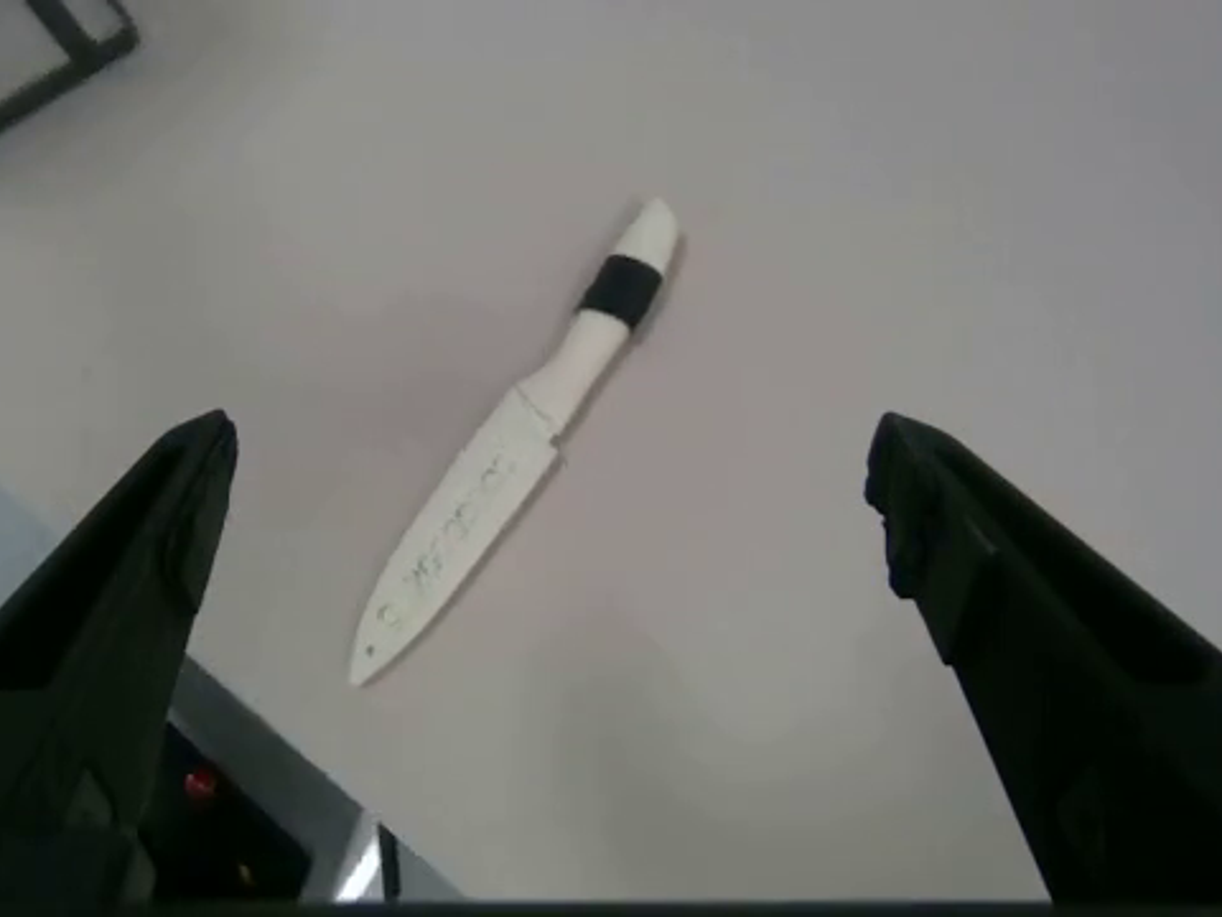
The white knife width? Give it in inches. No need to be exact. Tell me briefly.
Side to side, the width of the white knife is about 1 inch.

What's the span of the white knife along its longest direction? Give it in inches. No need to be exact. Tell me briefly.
End to end, the white knife spans about 7 inches.

